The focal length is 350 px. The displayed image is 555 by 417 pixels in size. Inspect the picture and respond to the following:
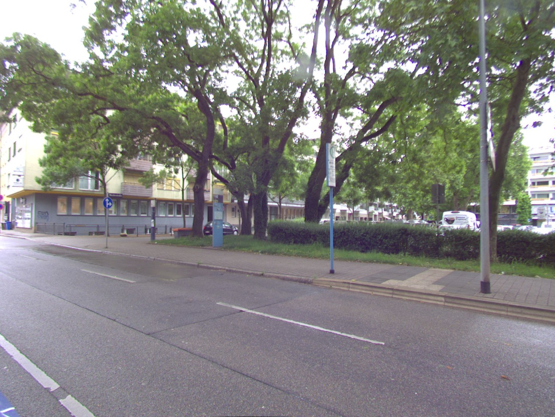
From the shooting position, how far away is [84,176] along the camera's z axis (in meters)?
27.2

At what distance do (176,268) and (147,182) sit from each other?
78.4ft

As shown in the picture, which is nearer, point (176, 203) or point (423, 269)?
point (423, 269)

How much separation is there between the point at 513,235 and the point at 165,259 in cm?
1202

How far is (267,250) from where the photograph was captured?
47.0 ft

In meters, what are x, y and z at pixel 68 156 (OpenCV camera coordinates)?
(-14.27, -3.46, 22.67)

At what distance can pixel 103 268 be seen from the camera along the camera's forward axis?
10599 mm

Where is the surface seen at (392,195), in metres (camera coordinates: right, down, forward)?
(7.10, -0.76, 22.12)

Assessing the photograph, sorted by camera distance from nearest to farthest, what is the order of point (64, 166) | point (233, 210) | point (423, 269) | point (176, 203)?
point (423, 269) → point (64, 166) → point (176, 203) → point (233, 210)

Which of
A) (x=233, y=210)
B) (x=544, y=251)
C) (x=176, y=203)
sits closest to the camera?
(x=544, y=251)

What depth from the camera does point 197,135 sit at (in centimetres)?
2252

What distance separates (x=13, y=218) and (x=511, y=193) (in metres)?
66.5

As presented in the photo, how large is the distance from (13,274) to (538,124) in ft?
69.6

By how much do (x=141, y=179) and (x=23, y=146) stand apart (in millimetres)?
11876

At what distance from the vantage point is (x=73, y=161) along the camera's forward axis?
23358mm

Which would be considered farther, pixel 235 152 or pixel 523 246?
pixel 235 152

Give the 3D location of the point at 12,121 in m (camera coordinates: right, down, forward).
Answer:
(-11.94, -3.79, 14.79)

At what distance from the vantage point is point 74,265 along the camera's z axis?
11.1 meters

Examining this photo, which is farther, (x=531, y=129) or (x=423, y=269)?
(x=531, y=129)

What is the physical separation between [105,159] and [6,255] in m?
11.8

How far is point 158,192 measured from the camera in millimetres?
40310

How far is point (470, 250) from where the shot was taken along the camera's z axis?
13181 millimetres

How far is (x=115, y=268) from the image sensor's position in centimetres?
1064
